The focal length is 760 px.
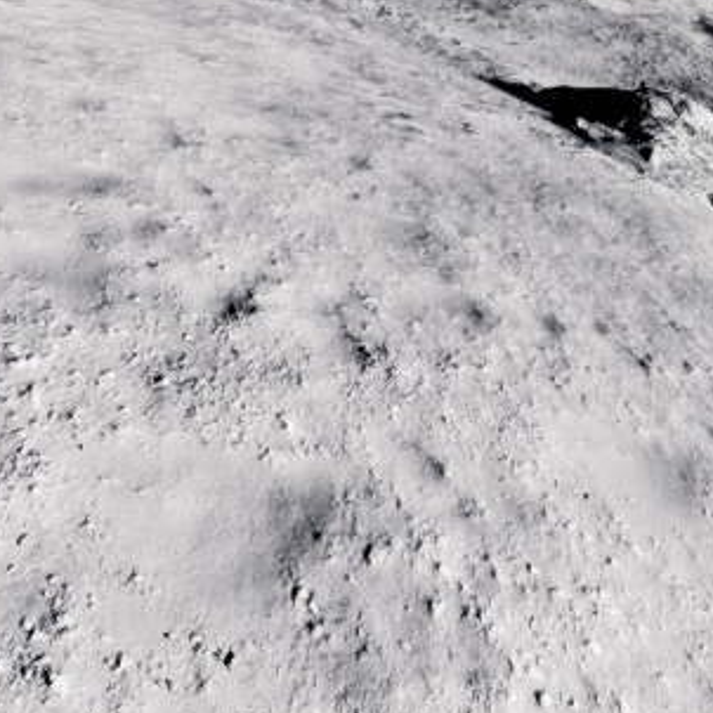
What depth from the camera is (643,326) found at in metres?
10.2

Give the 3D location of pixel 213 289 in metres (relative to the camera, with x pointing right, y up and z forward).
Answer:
(-1.20, 0.55, 6.10)

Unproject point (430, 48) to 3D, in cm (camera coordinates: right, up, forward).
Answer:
(329, 1469, 3683)

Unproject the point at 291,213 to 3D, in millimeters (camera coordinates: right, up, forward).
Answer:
(-762, 1575, 8308)

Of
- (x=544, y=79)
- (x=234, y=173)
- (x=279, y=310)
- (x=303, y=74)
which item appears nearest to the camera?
(x=279, y=310)

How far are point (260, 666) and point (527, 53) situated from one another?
5059 centimetres

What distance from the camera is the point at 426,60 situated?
30.5m

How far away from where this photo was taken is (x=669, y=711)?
14.6ft

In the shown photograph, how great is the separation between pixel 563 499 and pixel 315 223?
414cm

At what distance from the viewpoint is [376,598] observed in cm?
405

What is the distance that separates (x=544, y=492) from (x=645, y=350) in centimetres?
439

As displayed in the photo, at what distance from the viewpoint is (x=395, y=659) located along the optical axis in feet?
12.4

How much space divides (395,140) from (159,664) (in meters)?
11.8

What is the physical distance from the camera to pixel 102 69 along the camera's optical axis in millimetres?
9896

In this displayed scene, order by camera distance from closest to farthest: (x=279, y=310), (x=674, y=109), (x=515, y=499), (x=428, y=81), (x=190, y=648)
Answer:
(x=190, y=648)
(x=515, y=499)
(x=279, y=310)
(x=428, y=81)
(x=674, y=109)

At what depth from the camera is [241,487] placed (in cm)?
428

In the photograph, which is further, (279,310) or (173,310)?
(279,310)

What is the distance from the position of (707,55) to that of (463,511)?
74.1m

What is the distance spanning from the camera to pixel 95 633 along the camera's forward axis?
3.11 meters

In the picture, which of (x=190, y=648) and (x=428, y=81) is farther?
(x=428, y=81)

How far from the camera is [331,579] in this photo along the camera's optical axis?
4007 millimetres

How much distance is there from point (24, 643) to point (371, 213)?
7.35 m
